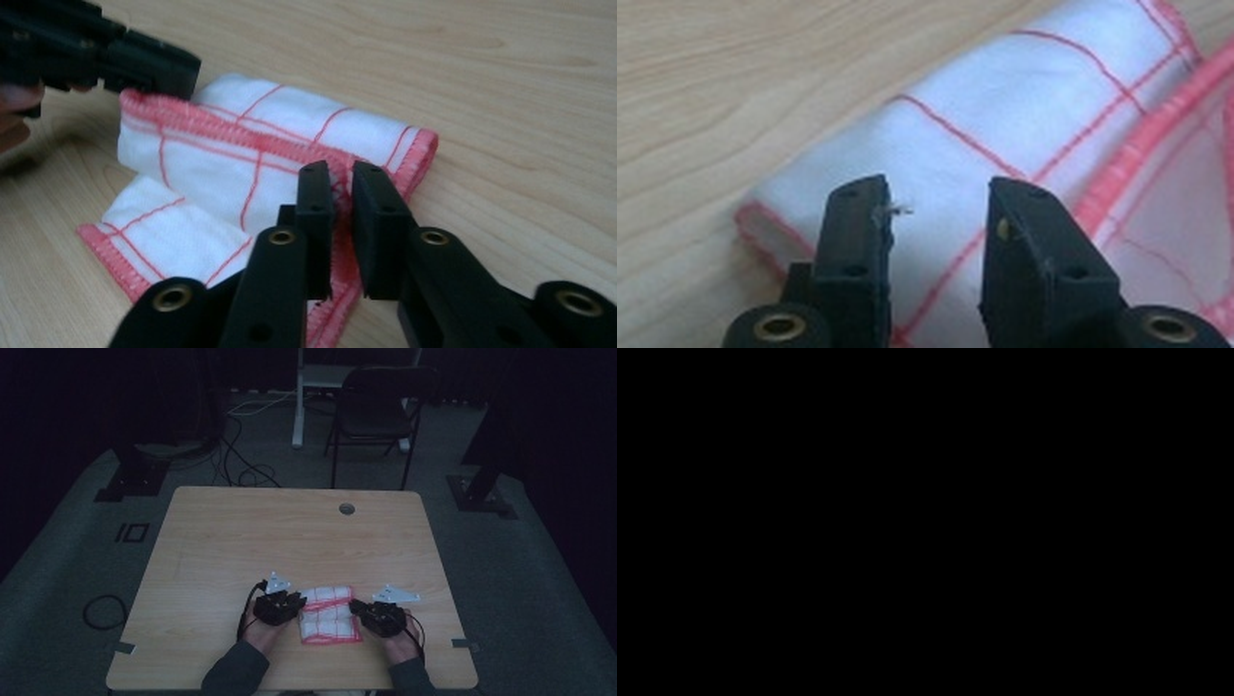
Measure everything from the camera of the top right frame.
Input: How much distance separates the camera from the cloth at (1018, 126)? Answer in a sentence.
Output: Looking through the camera, the cloth at (1018, 126) is about 14.7 cm away.
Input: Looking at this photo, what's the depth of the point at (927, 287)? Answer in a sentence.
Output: The point at (927, 287) appears at a camera distance of 10.5 cm.
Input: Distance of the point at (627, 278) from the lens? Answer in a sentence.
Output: The photo places the point at (627, 278) at a depth of 12.2 cm.
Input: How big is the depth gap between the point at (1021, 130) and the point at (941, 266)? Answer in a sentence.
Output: Along the depth axis, the point at (1021, 130) lies beyond the point at (941, 266) by 4.2 cm.
